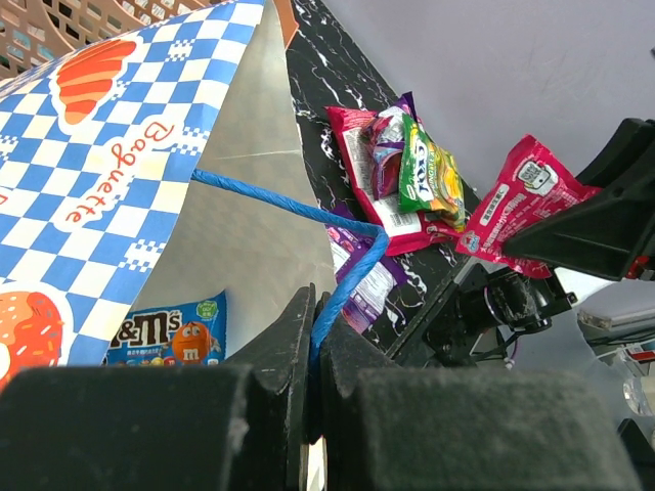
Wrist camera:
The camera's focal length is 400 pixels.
Q1. Estimate the distance between the camera and the green-yellow packet seen at (424, 169). (Unit: centimeters) No need to be exact. Number only.
A1. 57

Q2. Give me the range from the camera to the red packet seen at (358, 144). (Unit: centimeters) No need to be exact. Number only.
A2. 57

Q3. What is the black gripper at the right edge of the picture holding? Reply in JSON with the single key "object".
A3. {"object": "pinkish-red snack packet"}

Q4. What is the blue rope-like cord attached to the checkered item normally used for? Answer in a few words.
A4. Carrying it as a handle

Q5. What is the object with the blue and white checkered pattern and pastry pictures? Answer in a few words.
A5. A paper bag

